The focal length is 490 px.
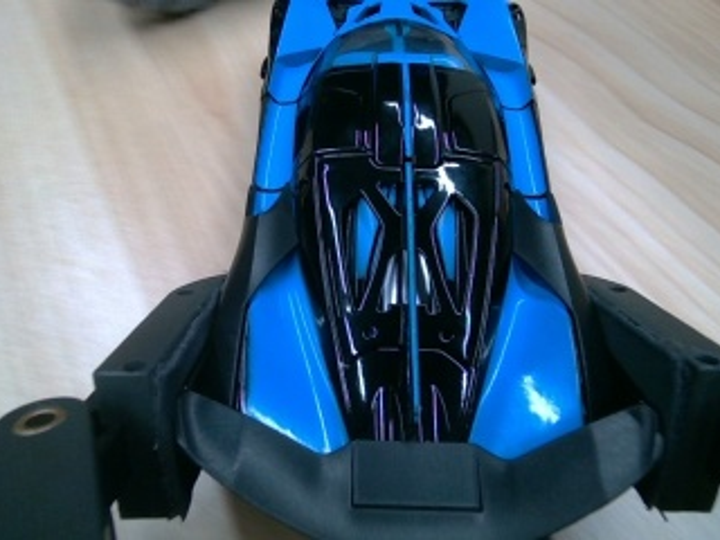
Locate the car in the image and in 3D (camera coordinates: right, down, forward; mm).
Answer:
(401, 169), at (7, -16, 79)

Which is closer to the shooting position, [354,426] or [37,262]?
[354,426]

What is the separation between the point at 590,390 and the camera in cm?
7.3

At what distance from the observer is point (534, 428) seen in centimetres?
6.9

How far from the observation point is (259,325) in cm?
7.5

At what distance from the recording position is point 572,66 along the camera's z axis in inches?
6.14

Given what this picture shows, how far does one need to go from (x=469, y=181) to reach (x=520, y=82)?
0.029m

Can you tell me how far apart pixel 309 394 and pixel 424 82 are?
5.5 cm

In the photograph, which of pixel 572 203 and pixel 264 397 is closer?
pixel 264 397

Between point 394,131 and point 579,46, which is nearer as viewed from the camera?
point 394,131

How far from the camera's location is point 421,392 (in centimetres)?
7.0

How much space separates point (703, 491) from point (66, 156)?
0.519 ft

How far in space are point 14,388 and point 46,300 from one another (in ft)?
0.068

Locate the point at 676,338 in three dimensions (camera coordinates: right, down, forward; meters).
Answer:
(0.044, 0.010, 0.069)

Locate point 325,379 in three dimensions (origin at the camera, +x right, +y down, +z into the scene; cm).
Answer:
(-0.5, 1.6, 7.2)

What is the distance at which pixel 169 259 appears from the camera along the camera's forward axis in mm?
120

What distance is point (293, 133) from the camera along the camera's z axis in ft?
0.289

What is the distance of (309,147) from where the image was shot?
8.3 cm
